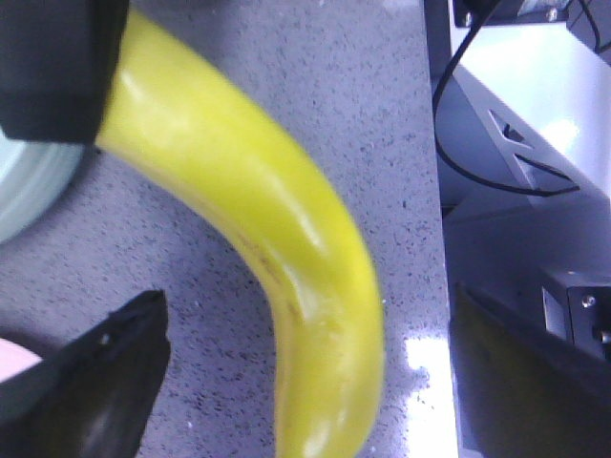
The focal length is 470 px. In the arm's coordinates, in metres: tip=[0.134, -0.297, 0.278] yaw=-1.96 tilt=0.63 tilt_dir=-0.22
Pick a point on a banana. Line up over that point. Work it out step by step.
Banana: pixel (287, 248)
Spot straight below the gripper: (313, 342)
Offset right in the picture ≈ -0.008 m
Offset up in the picture ≈ 0.027 m
Picture right, in the arm's axes = (cos(yaw), sin(yaw)) = (cos(-1.96), sin(-1.96)) = (-0.379, -0.925)
Picture up, in the arm's axes = (-sin(yaw), cos(yaw)) = (0.925, -0.379)
Move = offset right × picture right + offset up × picture up = -0.008 × (-0.379, -0.925) + 0.027 × (0.925, -0.379) = (0.028, -0.003) m
New position = tip + move = (0.134, -0.297) + (0.028, -0.003) = (0.162, -0.300) m
Length of the move = √(0.028² + (-0.003)²) = 0.028 m
Lined up already (within 0.02 m)? 0.028 ≥ 0.02, so no
